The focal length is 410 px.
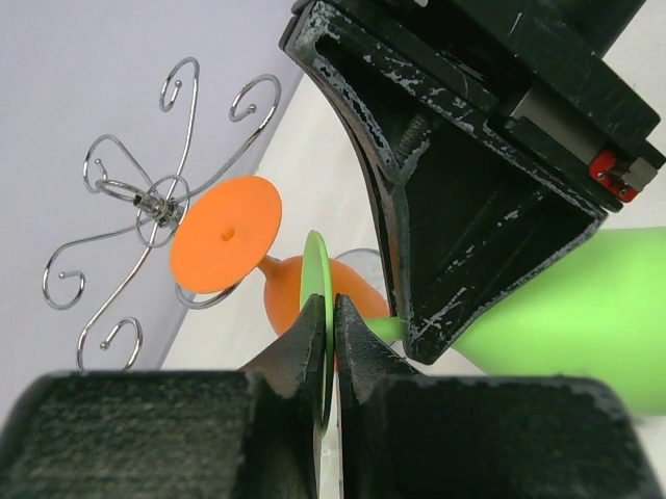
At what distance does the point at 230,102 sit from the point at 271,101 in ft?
0.305

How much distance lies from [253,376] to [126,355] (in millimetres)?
775

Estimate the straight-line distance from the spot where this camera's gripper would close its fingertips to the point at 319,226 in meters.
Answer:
0.490

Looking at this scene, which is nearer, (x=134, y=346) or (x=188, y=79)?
(x=188, y=79)

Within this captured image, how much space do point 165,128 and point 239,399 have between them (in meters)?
0.698

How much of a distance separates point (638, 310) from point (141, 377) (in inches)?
6.07

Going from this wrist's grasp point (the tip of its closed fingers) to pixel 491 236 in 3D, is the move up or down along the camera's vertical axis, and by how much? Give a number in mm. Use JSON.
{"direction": "up", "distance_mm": 24}

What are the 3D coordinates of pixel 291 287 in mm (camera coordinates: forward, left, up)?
(272, 28, -23)

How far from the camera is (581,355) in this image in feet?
0.454

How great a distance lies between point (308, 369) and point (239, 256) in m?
0.143

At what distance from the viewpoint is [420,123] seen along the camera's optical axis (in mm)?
104

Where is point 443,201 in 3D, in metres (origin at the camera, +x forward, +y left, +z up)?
(0.123, -0.033, 0.016)

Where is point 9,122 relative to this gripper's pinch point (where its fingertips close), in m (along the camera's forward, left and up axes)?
(0.347, 0.398, 0.180)

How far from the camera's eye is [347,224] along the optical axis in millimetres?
609

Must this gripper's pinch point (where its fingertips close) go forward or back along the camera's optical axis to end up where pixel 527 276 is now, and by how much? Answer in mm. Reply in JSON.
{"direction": "back", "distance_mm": 18}

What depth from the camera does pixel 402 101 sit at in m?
0.101

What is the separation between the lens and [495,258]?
0.443 ft

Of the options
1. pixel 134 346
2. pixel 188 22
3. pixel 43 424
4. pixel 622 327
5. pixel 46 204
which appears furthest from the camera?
pixel 134 346

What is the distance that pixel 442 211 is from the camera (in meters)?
0.125

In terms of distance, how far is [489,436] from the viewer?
1.23 inches

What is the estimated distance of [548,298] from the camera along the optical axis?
0.142 metres

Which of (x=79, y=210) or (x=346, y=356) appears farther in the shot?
(x=79, y=210)

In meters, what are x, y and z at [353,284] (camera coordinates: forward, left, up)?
(0.307, -0.015, -0.023)

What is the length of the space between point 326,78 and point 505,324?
0.107 metres

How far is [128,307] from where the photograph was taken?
683 millimetres

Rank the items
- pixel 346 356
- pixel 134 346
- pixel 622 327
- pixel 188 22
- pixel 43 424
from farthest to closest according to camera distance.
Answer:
pixel 134 346
pixel 188 22
pixel 622 327
pixel 346 356
pixel 43 424

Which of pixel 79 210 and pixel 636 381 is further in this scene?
pixel 79 210
